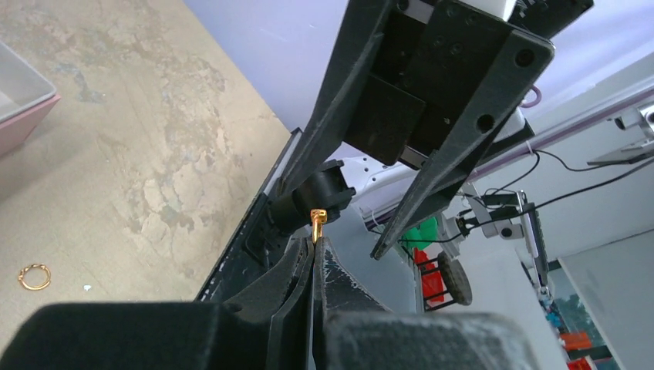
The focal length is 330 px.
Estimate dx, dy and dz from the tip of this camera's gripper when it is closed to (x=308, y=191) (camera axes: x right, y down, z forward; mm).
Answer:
(-27, -20, 340)

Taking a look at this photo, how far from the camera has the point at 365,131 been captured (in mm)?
211

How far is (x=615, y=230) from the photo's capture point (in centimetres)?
254.6

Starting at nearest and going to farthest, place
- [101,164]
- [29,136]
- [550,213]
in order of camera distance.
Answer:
[29,136], [101,164], [550,213]

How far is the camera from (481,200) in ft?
2.636

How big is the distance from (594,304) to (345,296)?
314.8 centimetres

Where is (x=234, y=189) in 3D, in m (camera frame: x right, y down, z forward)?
(-0.156, 0.002, 0.530)

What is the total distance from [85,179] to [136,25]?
0.299 m

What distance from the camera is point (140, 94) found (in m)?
0.456

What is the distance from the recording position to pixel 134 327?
0.103ft

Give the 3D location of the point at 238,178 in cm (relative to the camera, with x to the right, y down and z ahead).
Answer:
(-15.5, -1.6, 55.1)

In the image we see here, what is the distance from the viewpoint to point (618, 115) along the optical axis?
2.083 ft

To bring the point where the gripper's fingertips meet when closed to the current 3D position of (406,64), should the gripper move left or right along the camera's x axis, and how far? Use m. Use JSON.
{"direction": "right", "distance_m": 0.049}

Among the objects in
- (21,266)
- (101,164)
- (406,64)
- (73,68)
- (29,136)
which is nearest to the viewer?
(406,64)

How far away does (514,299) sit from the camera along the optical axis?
2.556 meters

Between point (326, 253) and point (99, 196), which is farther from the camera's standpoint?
point (99, 196)

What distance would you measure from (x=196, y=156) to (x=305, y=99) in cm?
34.2

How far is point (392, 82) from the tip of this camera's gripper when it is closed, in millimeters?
105

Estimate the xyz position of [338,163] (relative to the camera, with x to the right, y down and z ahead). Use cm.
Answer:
(0.9, -3.8, 49.8)

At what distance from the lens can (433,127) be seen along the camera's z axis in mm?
195

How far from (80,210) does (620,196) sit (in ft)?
10.108

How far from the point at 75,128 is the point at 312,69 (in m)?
0.479

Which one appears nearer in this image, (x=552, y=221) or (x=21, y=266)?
(x=21, y=266)

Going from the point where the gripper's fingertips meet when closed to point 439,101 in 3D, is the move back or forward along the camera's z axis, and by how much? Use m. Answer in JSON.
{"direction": "forward", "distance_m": 0.036}

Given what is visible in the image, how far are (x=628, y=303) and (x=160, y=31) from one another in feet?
10.340

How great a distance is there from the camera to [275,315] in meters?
0.062

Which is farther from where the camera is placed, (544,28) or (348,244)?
(348,244)
